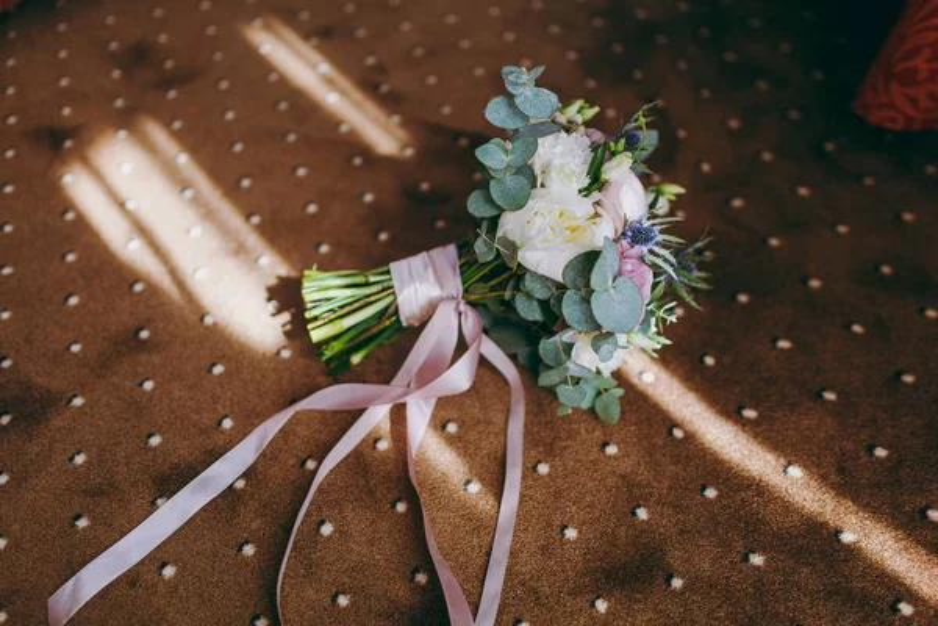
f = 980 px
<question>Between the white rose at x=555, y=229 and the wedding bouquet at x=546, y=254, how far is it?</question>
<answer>2.0 centimetres</answer>
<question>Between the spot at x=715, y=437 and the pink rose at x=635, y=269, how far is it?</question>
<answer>23.7 centimetres</answer>
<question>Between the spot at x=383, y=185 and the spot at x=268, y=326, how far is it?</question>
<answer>21.3 centimetres</answer>
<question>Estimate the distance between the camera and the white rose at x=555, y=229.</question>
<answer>74.1 centimetres</answer>
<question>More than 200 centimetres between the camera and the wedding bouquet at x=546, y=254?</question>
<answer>no</answer>
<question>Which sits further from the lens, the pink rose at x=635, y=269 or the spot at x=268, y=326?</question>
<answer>the spot at x=268, y=326</answer>
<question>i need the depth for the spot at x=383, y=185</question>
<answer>106.9 centimetres</answer>
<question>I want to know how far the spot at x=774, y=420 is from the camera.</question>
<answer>90.6 centimetres</answer>
